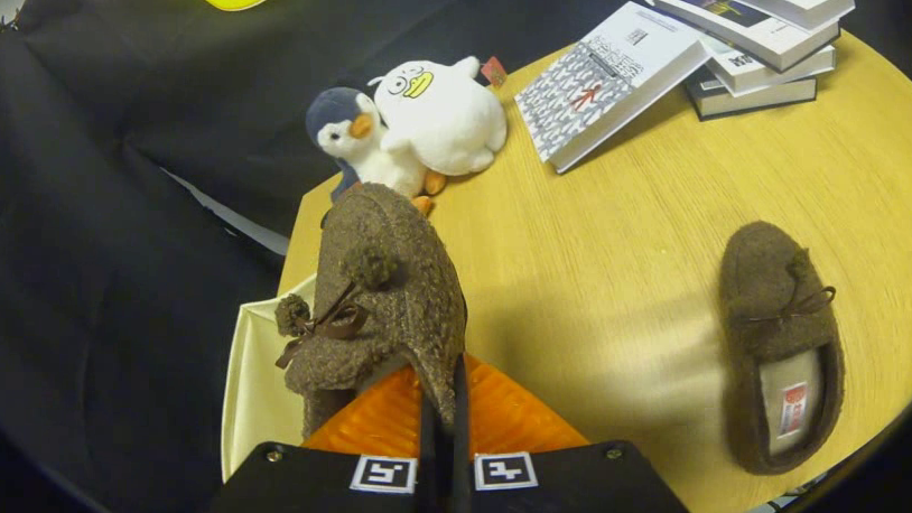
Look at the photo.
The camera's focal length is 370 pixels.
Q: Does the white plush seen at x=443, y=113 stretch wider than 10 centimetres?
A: Yes
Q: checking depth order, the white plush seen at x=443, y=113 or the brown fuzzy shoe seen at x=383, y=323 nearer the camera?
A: The brown fuzzy shoe
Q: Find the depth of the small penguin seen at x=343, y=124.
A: 44.4 centimetres
